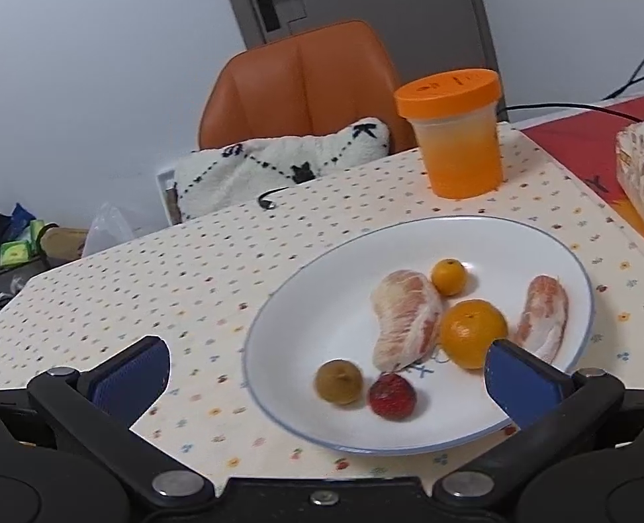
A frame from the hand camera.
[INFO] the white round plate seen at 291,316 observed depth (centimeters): 33.1
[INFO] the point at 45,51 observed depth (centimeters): 153.9
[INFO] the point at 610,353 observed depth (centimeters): 24.1
